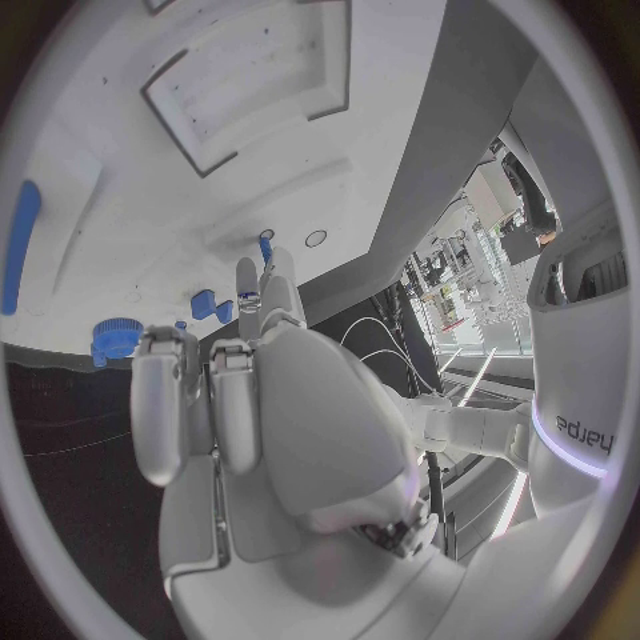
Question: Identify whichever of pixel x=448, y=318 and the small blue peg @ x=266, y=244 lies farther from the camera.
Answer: My answer is pixel x=448, y=318.

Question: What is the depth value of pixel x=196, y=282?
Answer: The depth is 13.8 cm.

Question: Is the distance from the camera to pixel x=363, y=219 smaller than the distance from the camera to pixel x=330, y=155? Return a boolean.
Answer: False

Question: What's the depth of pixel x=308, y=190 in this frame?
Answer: It's roughly 11.3 cm from the lens.

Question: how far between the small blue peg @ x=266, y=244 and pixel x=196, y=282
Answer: They're about 7.2 cm apart.

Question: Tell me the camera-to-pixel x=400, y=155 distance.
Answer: About 11.4 cm from the camera.

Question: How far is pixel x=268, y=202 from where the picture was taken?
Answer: I'd say 10.6 cm.

